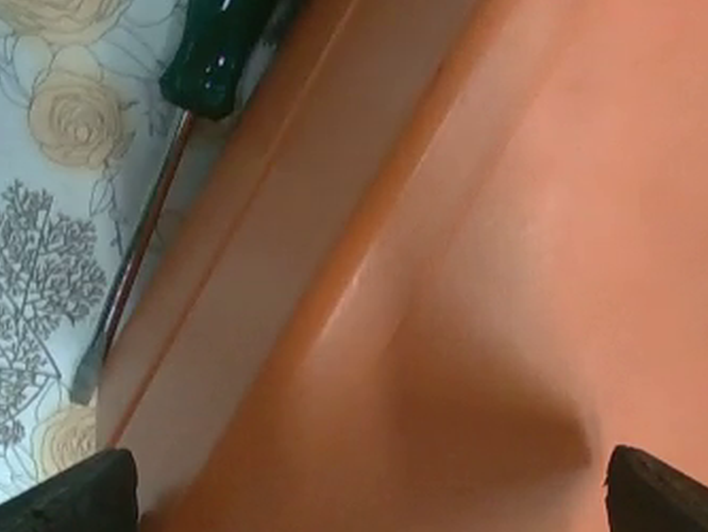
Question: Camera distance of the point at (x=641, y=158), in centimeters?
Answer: 13.6

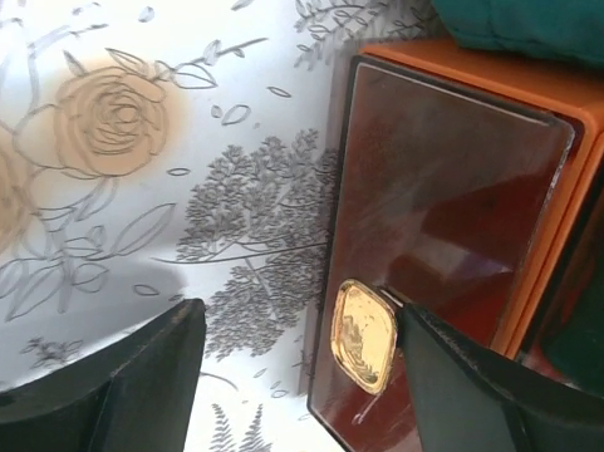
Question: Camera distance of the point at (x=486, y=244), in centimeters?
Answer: 12.7

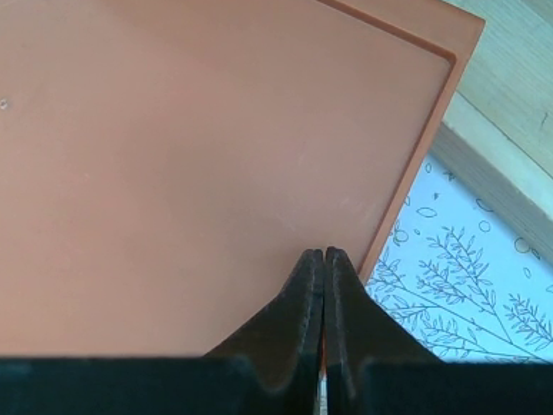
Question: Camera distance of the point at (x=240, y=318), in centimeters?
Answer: 15.3

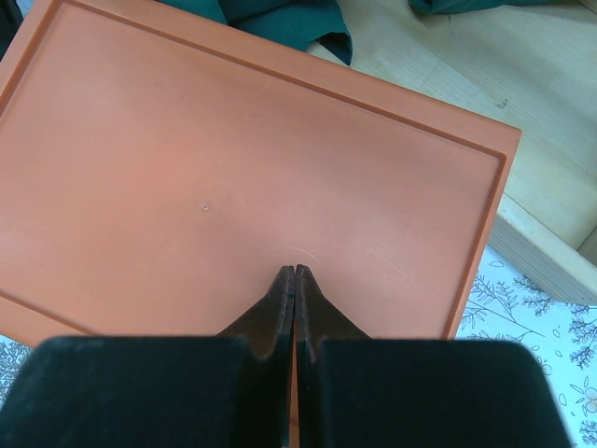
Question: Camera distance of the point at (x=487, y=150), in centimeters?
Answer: 15.7

